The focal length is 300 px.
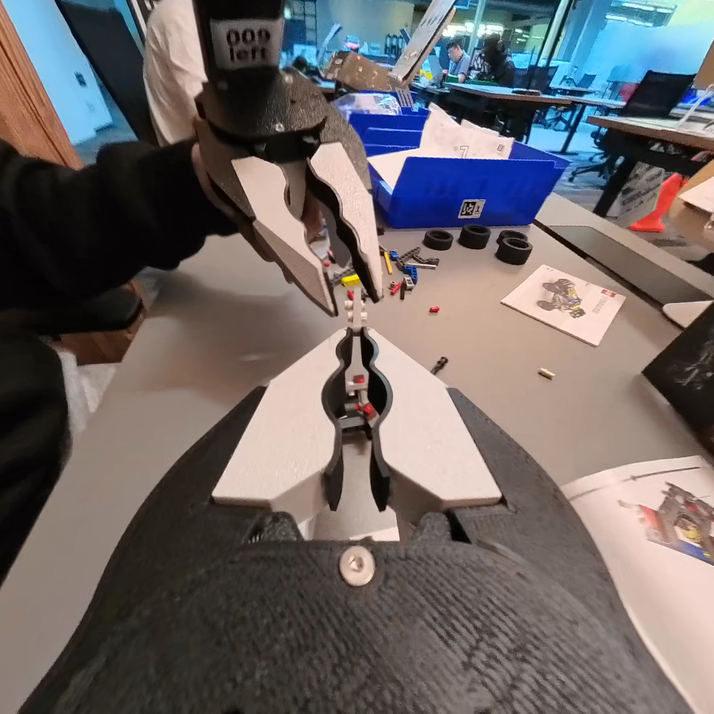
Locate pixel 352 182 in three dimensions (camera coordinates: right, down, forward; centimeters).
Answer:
(-0.3, -10.3, 17.7)

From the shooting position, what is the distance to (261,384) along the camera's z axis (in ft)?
0.80

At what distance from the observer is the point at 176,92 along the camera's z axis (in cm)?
90.3

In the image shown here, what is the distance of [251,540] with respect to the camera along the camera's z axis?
0.06 metres

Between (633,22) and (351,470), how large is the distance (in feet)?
24.63

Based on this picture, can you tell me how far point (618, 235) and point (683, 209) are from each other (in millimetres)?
260

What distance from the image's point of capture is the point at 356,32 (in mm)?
4542

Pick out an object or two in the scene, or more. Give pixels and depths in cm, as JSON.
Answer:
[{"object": "small light grey beam", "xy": [355, 311], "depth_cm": 14.8}]

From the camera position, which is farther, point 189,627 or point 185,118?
point 185,118

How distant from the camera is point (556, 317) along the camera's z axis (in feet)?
1.10

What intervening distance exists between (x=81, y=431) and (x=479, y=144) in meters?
0.74

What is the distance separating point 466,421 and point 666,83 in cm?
494.9

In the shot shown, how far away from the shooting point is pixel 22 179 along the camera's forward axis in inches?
9.09

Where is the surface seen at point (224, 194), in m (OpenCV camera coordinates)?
(-0.072, -0.088, 0.163)

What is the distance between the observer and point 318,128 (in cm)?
18.3

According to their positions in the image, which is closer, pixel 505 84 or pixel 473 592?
pixel 473 592

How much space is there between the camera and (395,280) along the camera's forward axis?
0.37 meters

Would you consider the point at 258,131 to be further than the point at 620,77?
No
